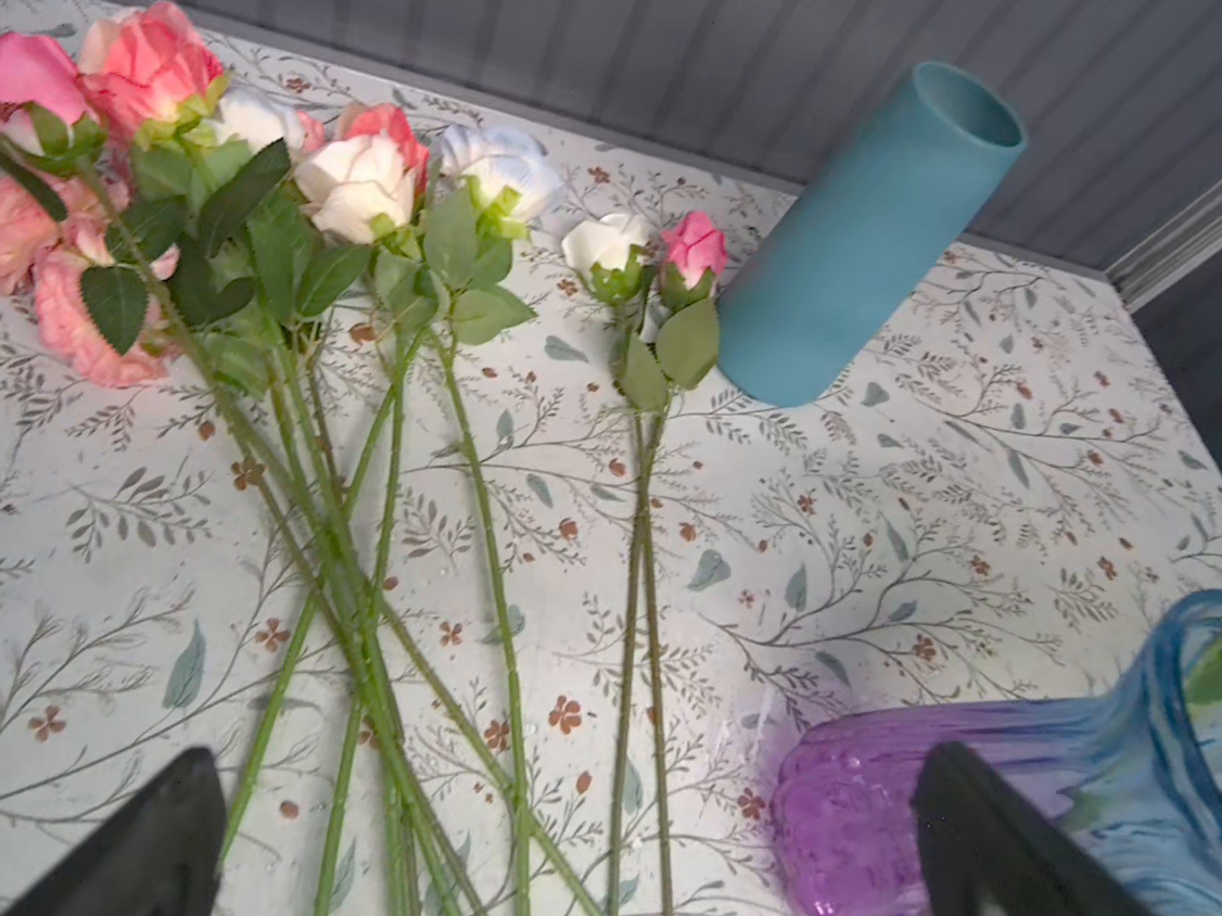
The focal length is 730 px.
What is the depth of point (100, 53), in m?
0.36
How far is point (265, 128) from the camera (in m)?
0.41
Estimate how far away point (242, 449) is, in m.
0.38
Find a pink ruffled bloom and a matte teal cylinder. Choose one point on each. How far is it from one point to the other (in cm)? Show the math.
Pink ruffled bloom: pixel (695, 247), depth ~ 51.8 cm
Matte teal cylinder: pixel (905, 185), depth ~ 39.2 cm
Offset in the image plane ~ 9.2 cm
Depth offset = 51.8 - 39.2 = 12.6 cm
Total distance = sqrt(offset in the image plane**2 + depth offset**2) = sqrt(9.2**2 + 12.6**2) = 15.6 cm
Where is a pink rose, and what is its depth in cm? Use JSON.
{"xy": [145, 62], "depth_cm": 36.4}
